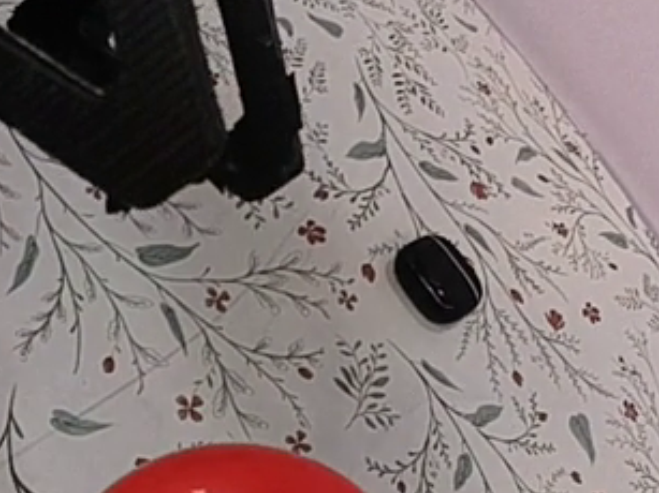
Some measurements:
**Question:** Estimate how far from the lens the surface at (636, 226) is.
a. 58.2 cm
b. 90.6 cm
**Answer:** a.

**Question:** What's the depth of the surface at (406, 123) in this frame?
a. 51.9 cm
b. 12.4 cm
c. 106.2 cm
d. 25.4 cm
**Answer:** a.

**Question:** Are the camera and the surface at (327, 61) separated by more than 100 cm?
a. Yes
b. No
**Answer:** b.

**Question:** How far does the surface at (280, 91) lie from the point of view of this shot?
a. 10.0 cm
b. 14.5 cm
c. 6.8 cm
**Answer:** b.

